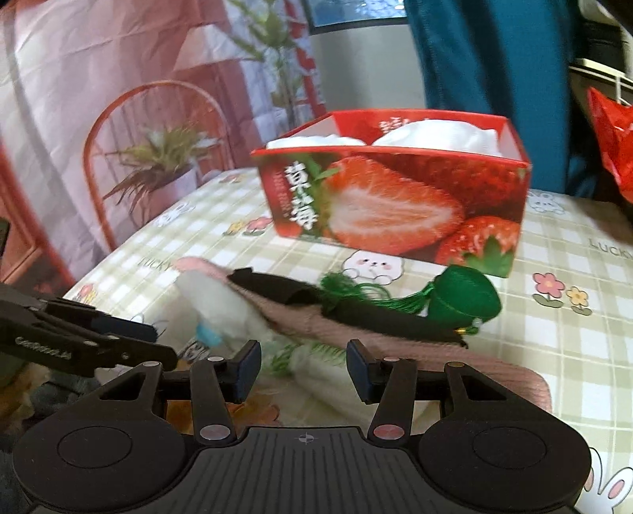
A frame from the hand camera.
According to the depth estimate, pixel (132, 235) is 563 mm from the camera.
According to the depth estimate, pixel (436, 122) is 245 mm from the camera.
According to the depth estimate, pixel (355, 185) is 292 mm from the camera.
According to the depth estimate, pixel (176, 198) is 652 mm from the camera.
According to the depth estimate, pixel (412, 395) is 70 mm from the camera.
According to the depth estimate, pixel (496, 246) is 245 mm from the camera.
